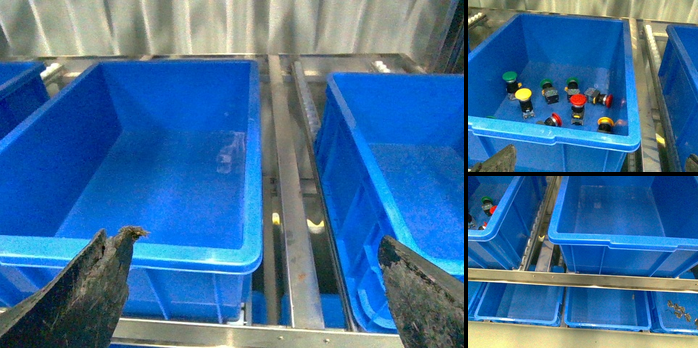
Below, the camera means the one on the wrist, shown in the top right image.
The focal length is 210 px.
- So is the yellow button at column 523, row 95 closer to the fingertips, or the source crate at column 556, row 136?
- The source crate
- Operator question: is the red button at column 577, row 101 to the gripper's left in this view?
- Yes
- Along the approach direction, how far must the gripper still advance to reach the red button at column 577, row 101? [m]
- Approximately 0.374 meters
